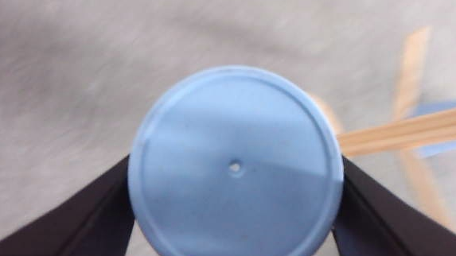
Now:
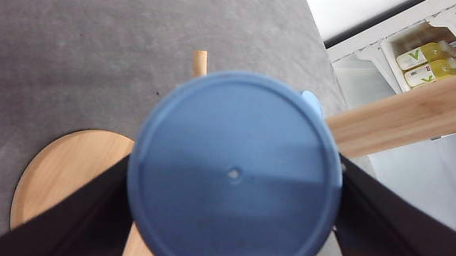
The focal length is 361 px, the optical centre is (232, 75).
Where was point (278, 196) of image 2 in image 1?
moved
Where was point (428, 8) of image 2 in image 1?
out of view
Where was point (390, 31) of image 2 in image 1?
out of view
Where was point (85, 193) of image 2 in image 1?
on the gripper
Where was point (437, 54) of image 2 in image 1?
out of view
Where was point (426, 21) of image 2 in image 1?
out of view
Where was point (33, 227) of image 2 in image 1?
on the gripper
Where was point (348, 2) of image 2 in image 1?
out of view
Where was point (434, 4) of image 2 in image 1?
out of view
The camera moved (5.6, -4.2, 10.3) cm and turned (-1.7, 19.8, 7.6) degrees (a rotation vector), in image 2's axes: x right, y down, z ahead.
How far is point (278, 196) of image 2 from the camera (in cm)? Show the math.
Same point in image 1: it moved, so can't triangulate
Depth ≈ 9.6 cm
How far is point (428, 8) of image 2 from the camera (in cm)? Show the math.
Same point in image 1: out of view, so can't triangulate
Depth ≈ 147.8 cm
